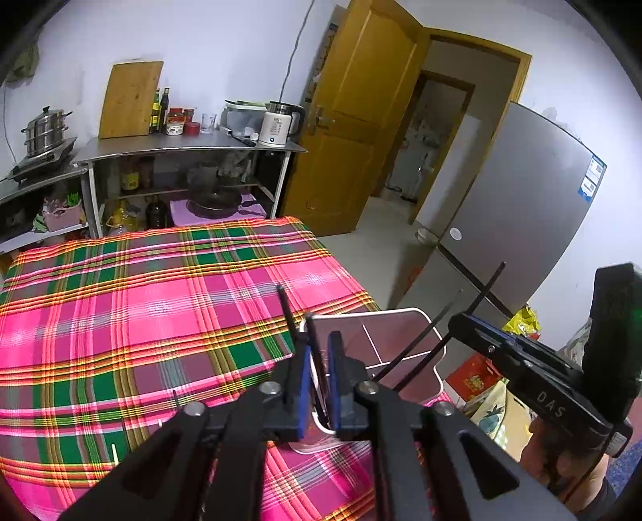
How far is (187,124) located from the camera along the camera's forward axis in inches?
40.26

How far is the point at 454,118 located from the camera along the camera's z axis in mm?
2363

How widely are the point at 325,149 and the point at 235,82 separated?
72.0 cm

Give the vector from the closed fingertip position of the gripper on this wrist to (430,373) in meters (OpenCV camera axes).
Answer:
(0.125, 0.073, 0.106)

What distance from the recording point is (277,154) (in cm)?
137.7

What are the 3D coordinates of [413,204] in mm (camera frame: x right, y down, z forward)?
(1572, -1164, 3723)

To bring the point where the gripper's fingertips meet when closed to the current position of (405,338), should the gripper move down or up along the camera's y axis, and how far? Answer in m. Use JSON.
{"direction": "down", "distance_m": 0.039}

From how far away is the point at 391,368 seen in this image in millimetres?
211

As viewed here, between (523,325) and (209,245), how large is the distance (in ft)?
4.395

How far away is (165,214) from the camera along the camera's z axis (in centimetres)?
126.2

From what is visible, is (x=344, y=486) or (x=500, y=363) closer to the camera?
(x=500, y=363)

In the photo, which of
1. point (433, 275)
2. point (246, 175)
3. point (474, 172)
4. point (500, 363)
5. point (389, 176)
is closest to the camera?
point (500, 363)

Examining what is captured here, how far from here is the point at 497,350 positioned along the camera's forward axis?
121mm

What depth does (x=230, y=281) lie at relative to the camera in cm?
39.4

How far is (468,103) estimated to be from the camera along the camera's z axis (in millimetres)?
1829

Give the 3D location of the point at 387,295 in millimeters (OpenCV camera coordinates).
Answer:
(490, 139, 1666)

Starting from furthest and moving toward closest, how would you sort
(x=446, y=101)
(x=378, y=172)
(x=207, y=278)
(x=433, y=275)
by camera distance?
(x=446, y=101) > (x=378, y=172) > (x=433, y=275) > (x=207, y=278)

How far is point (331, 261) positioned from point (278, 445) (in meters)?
0.369

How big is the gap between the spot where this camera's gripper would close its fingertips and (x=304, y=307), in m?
0.270

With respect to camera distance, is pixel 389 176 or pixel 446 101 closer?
pixel 446 101

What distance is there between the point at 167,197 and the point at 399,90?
5.601 ft

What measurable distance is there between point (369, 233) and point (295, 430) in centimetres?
233.5

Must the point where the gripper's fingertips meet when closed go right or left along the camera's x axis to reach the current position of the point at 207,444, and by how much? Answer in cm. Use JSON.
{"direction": "left", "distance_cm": 3.1}

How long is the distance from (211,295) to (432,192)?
288.5 centimetres

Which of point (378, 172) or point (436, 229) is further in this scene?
point (436, 229)

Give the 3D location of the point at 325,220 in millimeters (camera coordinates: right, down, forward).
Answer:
(66, -427, 1876)

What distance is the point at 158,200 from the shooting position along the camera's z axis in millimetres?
1218
